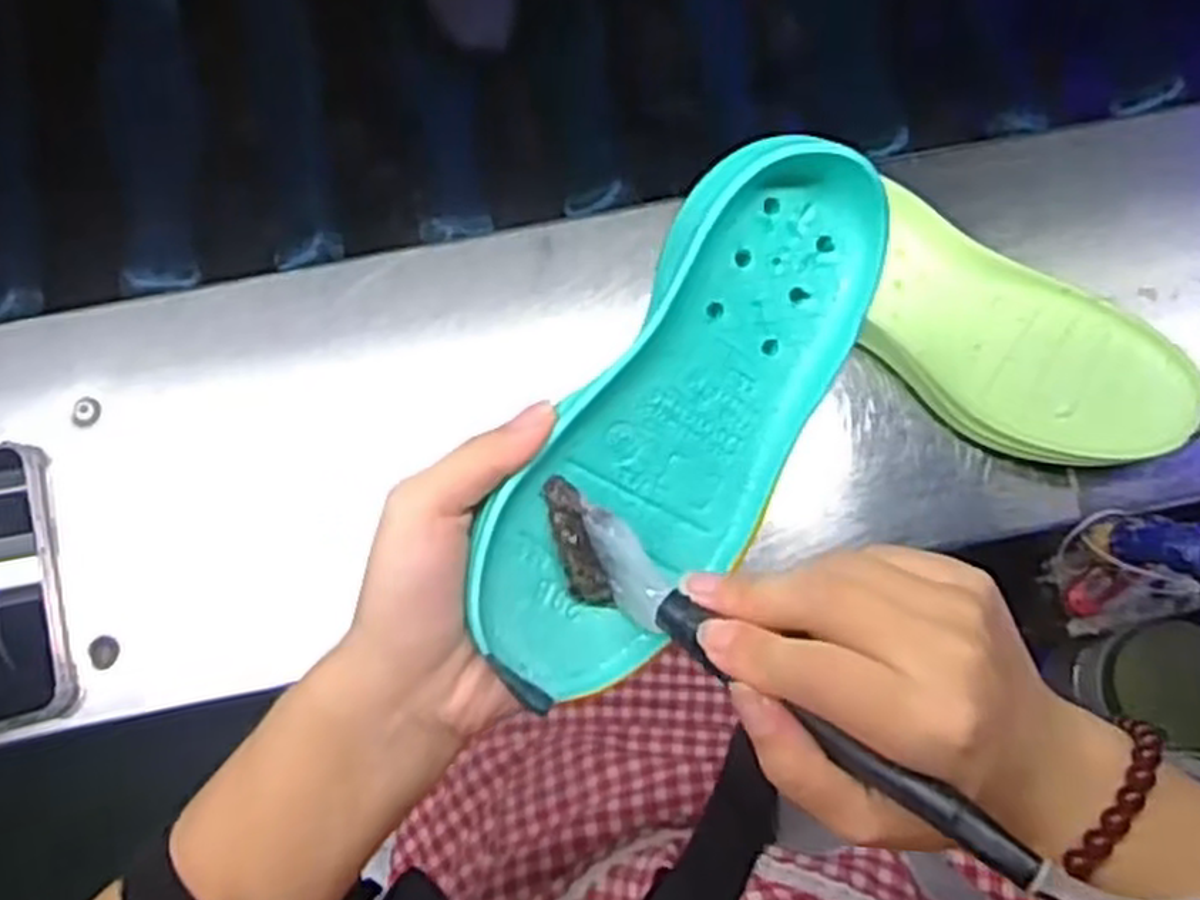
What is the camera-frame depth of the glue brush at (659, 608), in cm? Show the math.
Edge pixels: (542, 492), (1029, 888)
True span parallel to the image plane: about 18.2 cm
Span in pixels = sqrt((1029 - 542)^2 + (888 - 492)^2) = 628 px
Focal length: about 1030 px
Depth = focal length * true span / span in pixels = 1030 * 18.2 / 628 = 29.9 cm
